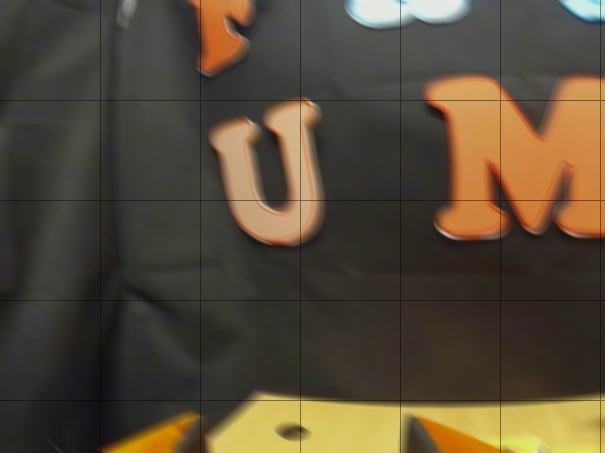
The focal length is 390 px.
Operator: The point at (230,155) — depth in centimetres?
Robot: 80.9 cm
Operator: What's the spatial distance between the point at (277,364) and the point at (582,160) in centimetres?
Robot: 80.6 cm
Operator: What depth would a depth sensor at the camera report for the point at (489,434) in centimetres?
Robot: 55.8 cm
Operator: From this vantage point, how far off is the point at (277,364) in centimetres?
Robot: 83.4 cm
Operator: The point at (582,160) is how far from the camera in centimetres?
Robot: 52.8 cm
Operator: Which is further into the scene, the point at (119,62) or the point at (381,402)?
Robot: The point at (119,62)
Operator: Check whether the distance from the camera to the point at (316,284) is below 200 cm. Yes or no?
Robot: Yes
